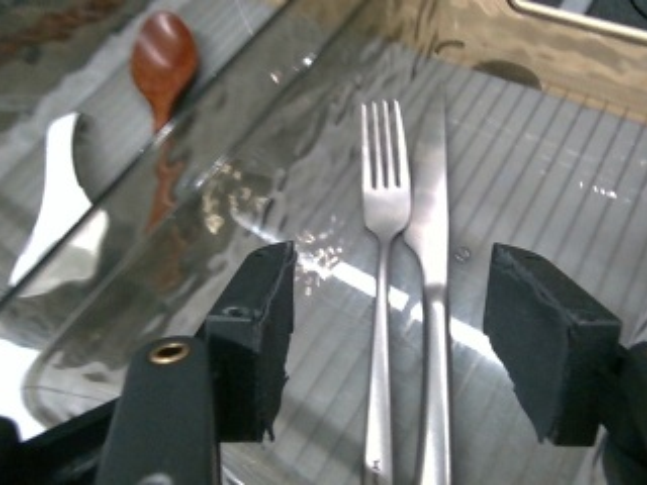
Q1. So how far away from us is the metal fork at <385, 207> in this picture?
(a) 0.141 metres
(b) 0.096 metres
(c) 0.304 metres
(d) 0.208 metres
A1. (d)

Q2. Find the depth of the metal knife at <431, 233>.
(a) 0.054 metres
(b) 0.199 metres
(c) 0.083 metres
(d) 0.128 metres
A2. (b)

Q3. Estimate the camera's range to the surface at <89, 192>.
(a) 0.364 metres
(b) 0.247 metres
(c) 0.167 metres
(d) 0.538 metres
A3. (b)

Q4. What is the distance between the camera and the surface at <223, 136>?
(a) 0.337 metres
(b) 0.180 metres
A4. (b)

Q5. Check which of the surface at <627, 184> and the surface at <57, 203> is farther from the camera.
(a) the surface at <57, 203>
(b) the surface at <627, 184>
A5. (a)

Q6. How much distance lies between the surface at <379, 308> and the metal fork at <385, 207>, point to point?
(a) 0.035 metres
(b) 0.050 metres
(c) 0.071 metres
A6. (b)

